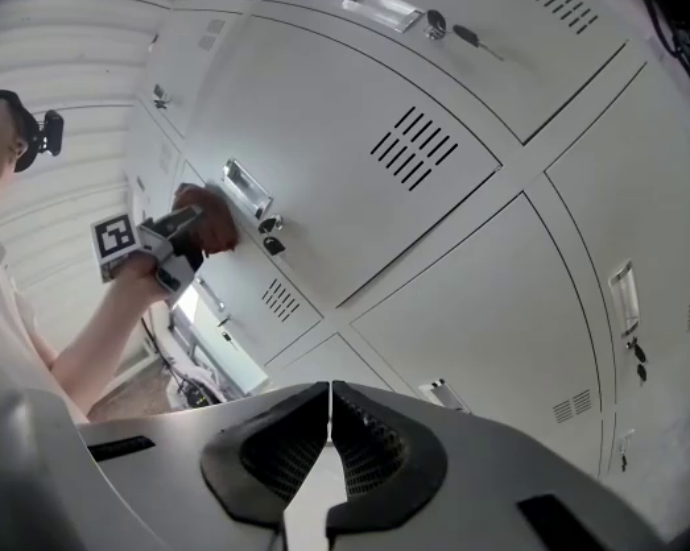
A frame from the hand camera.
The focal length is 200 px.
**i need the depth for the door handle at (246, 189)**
About 26.4 cm from the camera.

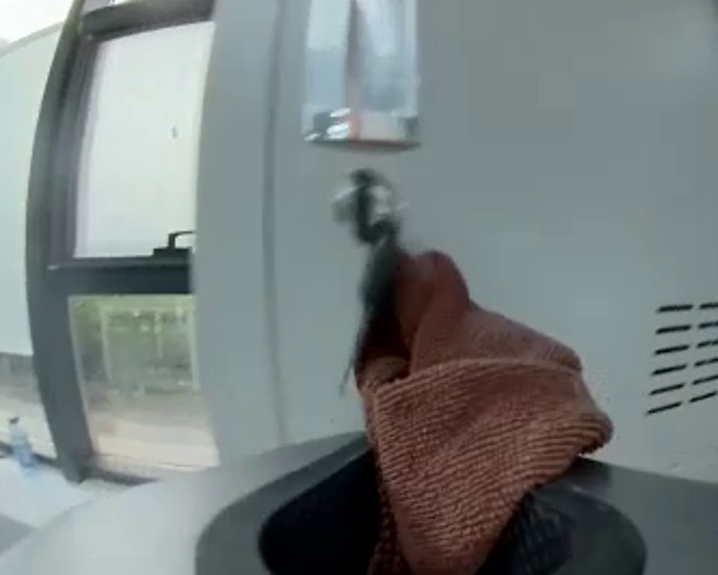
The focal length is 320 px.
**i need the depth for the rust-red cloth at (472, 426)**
About 7.1 cm from the camera.

